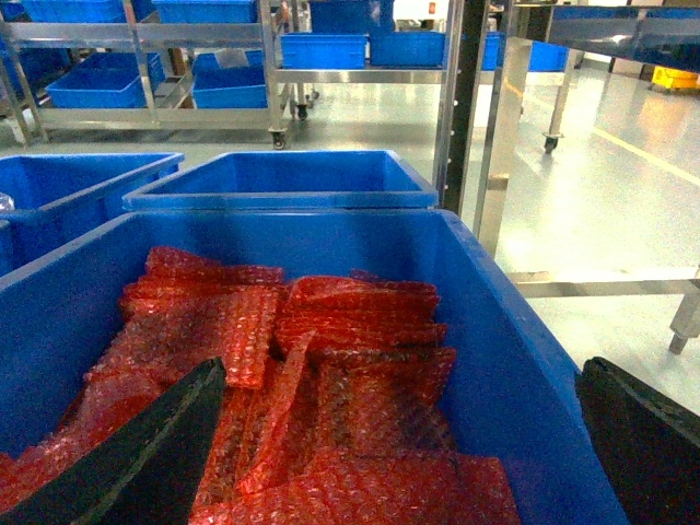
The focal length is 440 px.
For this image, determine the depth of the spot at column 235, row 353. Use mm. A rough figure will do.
It's 341 millimetres away.
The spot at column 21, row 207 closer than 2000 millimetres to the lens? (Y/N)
Y
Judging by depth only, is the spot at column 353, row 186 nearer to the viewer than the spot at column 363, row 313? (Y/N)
N
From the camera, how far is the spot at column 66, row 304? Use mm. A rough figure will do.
Close to 344 millimetres.
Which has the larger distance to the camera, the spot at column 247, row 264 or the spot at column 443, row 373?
The spot at column 247, row 264, I'd say.
